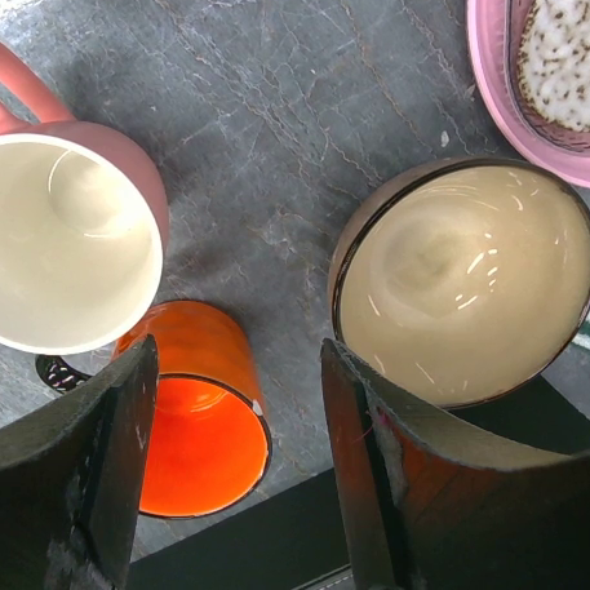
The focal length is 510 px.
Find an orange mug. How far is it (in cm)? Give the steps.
Location: (209, 453)
Edge pixels: (175, 301), (212, 513)
Size in the image = √((212 - 175)² + (513 - 301)²) = 215 px
Real size ≈ 11.5 cm
Distance from the camera = focal length × real size / size in the image = 510 × 11.5 / 215 = 27.3 cm
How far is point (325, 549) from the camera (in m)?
0.312
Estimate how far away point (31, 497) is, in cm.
6.1
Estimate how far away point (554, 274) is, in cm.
25.3
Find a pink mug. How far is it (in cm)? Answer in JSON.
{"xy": [43, 231], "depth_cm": 25.1}
